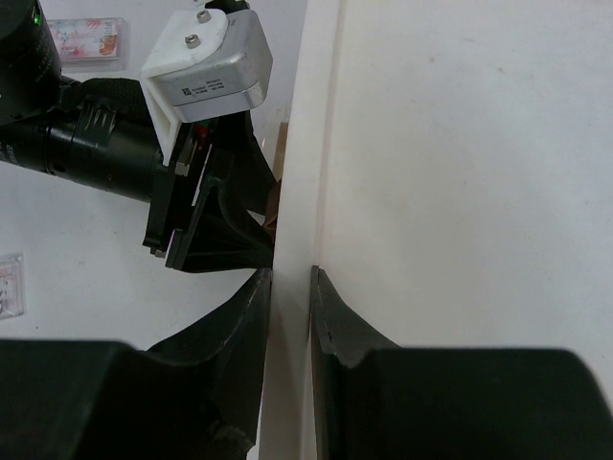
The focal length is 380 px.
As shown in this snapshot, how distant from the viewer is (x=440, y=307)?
0.169 m

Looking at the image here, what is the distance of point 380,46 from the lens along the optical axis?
181 mm

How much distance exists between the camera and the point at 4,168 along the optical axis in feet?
1.335

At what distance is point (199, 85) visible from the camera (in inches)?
6.06

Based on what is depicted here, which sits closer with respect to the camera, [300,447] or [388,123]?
[300,447]

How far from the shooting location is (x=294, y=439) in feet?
0.418

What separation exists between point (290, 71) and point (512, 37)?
29.6 cm

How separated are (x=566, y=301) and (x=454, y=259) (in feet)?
0.187

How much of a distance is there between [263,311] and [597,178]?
0.172 metres

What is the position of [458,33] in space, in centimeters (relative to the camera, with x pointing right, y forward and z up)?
(7.5, 18.3, 10.0)

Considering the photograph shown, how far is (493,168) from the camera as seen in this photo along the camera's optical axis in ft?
0.586

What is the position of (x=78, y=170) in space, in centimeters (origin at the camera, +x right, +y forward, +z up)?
(-12.6, 20.4, 3.6)

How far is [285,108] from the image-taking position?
42.7 centimetres

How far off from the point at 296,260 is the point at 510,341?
0.108 meters

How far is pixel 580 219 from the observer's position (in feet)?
0.584

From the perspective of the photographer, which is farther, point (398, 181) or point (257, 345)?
point (398, 181)

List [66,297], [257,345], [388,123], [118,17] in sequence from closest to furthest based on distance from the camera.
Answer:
[257,345] → [388,123] → [66,297] → [118,17]

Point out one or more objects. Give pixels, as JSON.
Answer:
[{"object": "clear sachet", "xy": [8, 286]}]
